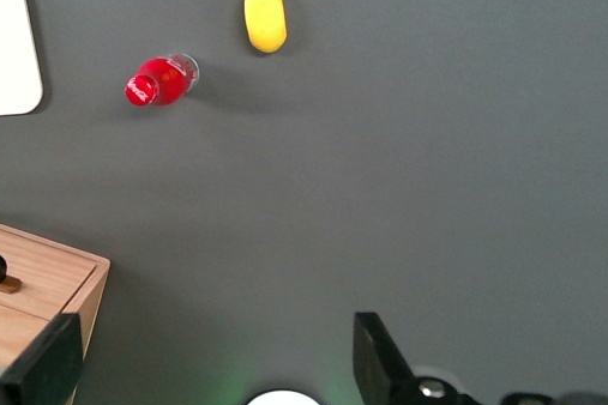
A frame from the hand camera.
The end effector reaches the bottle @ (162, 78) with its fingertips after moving 7.3 cm to the left, 9.8 cm up and 33.2 cm forward.
